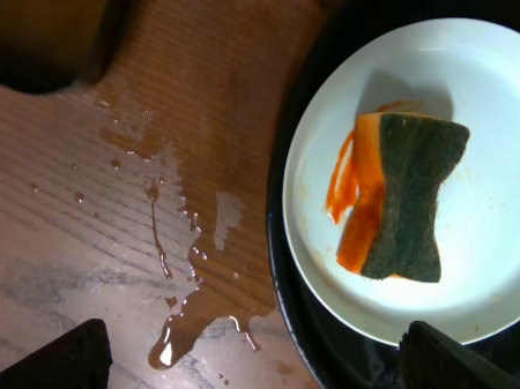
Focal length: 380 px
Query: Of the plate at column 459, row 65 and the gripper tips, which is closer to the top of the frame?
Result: The plate at column 459, row 65 is nearer the top of the frame than the gripper tips.
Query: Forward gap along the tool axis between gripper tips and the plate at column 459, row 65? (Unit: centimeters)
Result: 15.8 centimeters along the approach axis.
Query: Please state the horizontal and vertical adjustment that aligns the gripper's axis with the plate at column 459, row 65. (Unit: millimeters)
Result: You'd move 117 millimeters right and 52 millimeters up.
